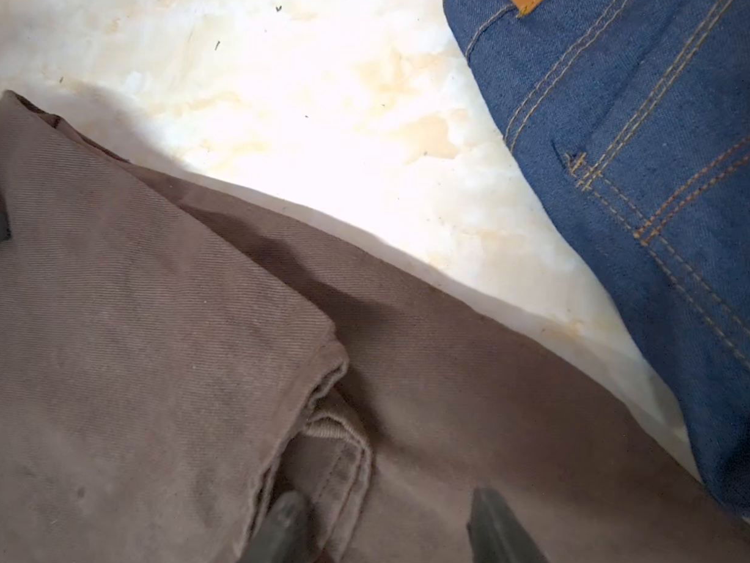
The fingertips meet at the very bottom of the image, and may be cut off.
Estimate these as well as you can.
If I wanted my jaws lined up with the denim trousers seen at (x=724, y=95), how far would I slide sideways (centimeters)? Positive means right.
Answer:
11.4
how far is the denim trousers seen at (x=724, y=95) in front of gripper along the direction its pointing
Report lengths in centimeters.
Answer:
8.9
